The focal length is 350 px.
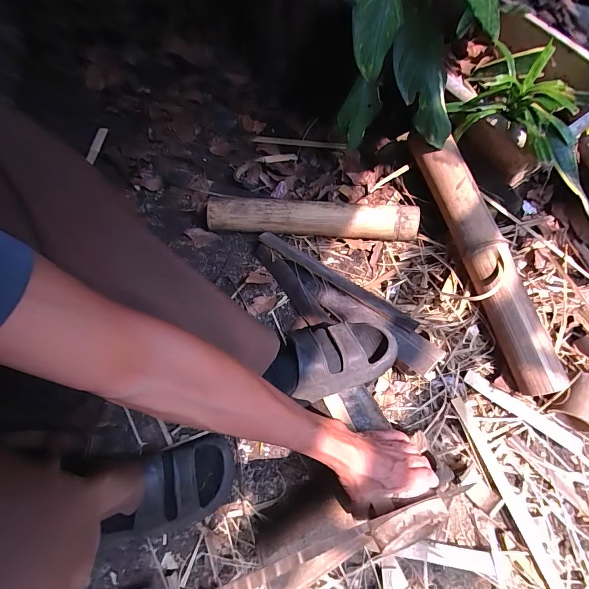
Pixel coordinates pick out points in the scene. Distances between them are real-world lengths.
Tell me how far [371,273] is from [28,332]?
598 millimetres

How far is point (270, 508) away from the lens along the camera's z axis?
0.525 meters

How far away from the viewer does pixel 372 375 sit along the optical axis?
19.18 inches

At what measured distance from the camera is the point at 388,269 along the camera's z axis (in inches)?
28.58

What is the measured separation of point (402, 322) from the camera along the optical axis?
0.585 meters

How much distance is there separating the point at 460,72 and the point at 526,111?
176 millimetres

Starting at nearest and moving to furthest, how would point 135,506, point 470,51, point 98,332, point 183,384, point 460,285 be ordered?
1. point 98,332
2. point 183,384
3. point 135,506
4. point 460,285
5. point 470,51

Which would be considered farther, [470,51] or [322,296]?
[470,51]

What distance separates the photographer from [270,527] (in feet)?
1.670

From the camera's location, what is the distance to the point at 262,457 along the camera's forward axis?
566 mm

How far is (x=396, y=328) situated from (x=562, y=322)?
343 mm

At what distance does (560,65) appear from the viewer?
64.7cm

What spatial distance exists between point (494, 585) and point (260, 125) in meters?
1.083

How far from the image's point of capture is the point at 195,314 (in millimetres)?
347

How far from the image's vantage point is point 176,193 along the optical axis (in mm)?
847

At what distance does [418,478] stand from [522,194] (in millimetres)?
709

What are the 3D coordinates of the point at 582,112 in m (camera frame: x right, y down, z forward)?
(0.521, -0.328, 0.604)

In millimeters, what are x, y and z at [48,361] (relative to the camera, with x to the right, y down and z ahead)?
(-157, 43, 230)

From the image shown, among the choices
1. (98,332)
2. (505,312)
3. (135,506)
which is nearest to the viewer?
(98,332)

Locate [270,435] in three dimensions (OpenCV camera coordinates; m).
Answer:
(-0.022, 0.139, 0.338)

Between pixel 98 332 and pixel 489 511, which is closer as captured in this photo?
pixel 98 332

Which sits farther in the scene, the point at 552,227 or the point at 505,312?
the point at 552,227

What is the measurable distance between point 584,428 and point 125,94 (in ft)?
4.795
